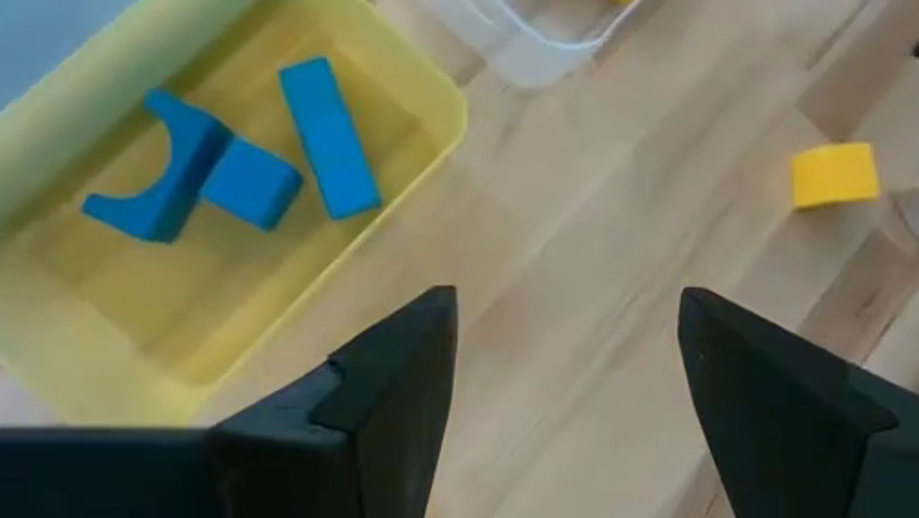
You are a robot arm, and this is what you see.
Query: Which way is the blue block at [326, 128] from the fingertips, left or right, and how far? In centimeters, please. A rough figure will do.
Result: Left by 10 cm.
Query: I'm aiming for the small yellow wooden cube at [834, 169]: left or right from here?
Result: Right.
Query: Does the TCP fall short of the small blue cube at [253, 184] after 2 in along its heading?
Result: Yes.
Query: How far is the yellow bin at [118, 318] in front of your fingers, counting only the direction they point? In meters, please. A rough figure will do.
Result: 0.14 m.
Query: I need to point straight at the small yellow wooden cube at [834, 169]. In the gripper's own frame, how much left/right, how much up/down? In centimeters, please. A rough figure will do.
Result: Right by 15 cm / down by 3 cm.
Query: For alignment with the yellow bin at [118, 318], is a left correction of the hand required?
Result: Yes.
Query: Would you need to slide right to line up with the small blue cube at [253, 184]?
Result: No.
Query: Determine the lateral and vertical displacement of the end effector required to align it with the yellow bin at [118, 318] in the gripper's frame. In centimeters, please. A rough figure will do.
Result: Left by 20 cm / down by 8 cm.
